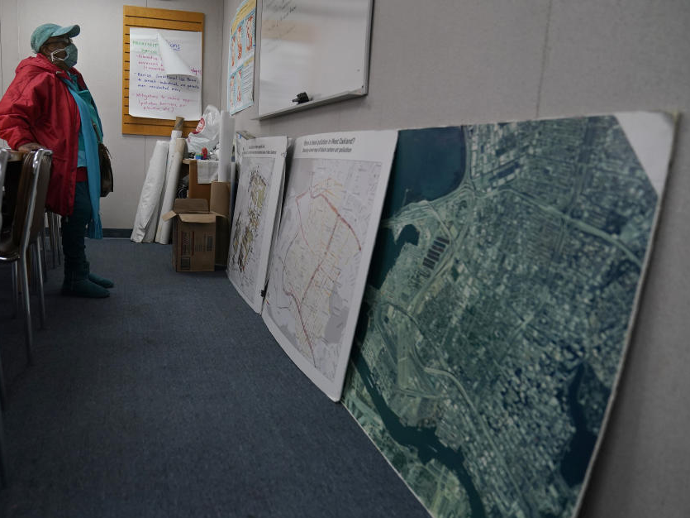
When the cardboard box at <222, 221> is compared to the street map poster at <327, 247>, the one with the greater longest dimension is the street map poster.
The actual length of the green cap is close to 26 cm.
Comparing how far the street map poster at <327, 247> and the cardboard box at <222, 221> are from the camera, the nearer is the street map poster.
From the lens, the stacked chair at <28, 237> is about 285 cm away.
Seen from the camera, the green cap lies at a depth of 367 cm.
